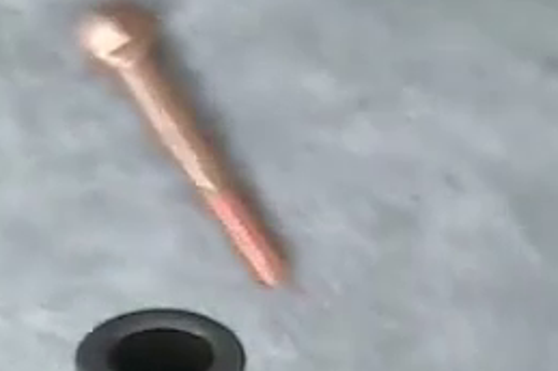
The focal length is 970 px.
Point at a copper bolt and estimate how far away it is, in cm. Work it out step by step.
Pixel: (117, 29)
Edge pixels: (99, 6), (275, 241)
Span in the image = √((275 − 99)² + (241 − 6)²) = 294 px
Actual span ≈ 6.7 cm
Depth = focal length × actual span ÷ span in the image = 970 × 6.7 ÷ 294 = 22.1 cm
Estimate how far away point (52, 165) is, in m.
0.232
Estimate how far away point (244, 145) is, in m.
0.229
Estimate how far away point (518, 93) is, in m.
0.222
